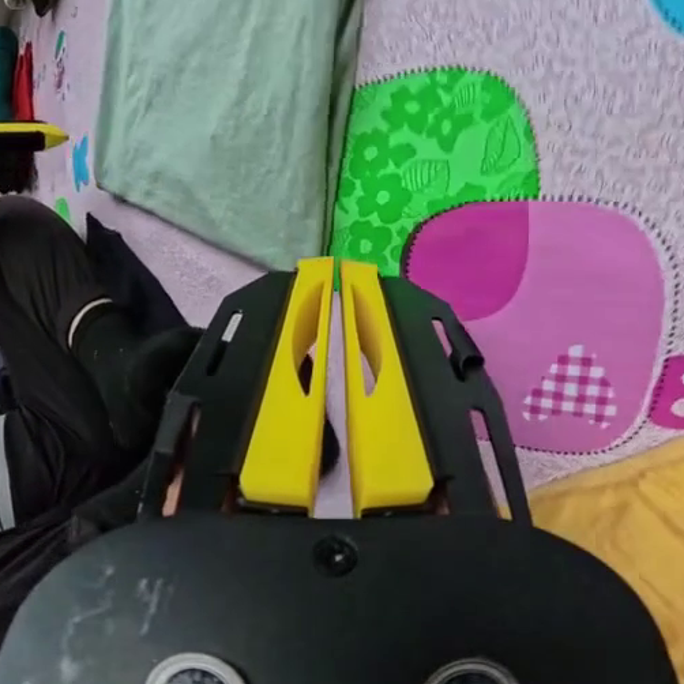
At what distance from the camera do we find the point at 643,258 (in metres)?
0.139

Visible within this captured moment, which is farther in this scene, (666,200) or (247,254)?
(247,254)

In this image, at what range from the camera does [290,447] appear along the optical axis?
2.76 inches

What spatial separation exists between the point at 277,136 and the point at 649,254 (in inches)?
8.54

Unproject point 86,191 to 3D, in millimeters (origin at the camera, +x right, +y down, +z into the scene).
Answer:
(-408, -218, 491)

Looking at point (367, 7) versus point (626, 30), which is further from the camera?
point (367, 7)

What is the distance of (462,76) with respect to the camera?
15.3 cm

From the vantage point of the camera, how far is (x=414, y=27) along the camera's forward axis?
6.05 inches

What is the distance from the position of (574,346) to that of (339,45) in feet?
0.680

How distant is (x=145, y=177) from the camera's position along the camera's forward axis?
320 millimetres

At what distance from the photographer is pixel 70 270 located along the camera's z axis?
444mm

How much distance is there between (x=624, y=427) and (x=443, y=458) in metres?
0.165

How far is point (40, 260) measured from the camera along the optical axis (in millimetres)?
428

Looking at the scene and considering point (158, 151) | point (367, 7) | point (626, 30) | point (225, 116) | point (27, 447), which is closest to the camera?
point (626, 30)

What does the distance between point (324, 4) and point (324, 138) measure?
0.269 ft

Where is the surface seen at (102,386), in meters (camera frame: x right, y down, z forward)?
(-0.280, 0.063, 0.405)

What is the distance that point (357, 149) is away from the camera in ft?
0.668

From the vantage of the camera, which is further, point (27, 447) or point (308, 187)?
point (27, 447)

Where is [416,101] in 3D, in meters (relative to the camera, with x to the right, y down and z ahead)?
(0.040, -0.125, 0.172)

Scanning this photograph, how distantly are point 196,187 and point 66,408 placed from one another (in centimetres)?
39.5

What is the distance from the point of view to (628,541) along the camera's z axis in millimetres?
137

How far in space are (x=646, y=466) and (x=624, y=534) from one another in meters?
0.037

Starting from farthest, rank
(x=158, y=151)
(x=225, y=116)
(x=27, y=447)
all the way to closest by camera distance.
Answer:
(x=27, y=447), (x=158, y=151), (x=225, y=116)
